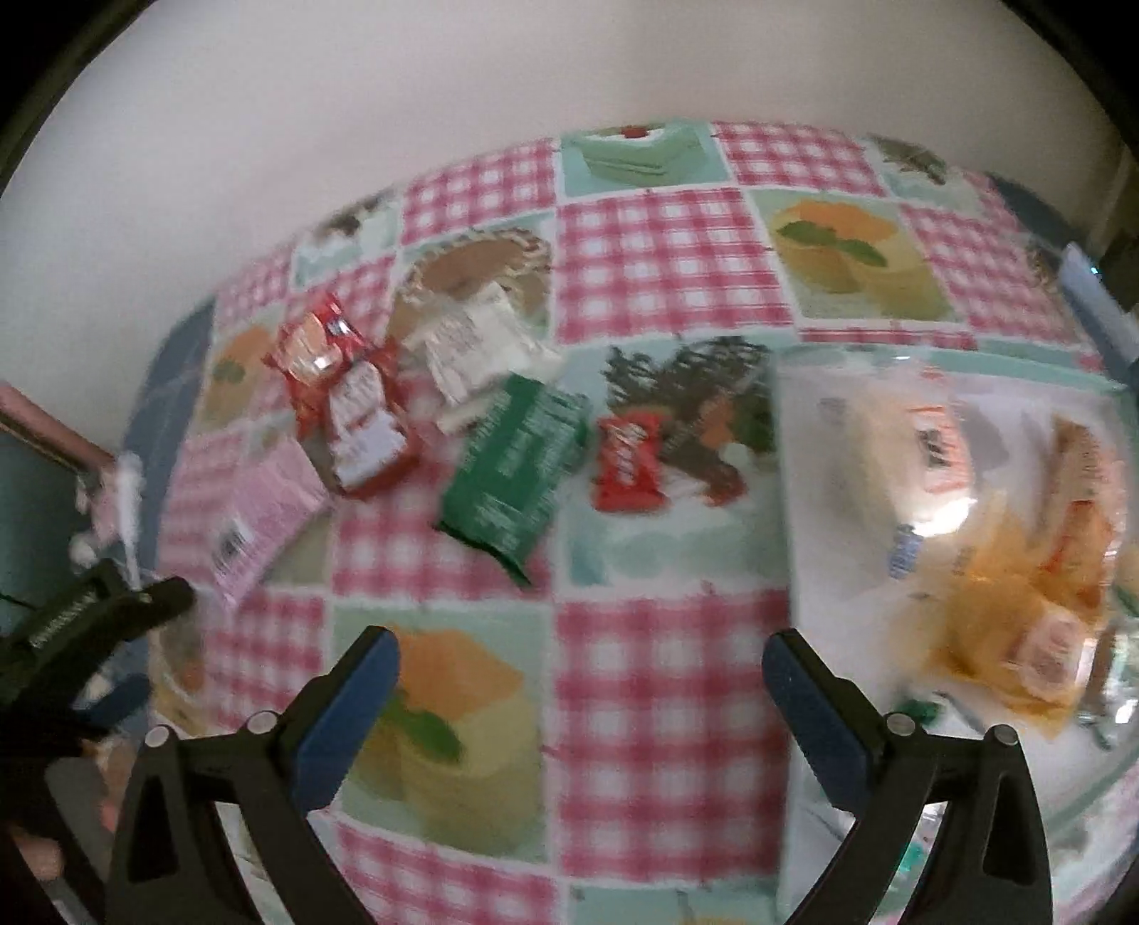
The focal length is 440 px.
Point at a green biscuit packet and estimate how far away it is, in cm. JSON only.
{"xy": [500, 499], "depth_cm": 16.6}
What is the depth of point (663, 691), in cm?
15.3
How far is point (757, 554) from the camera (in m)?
0.161
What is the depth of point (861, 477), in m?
0.125
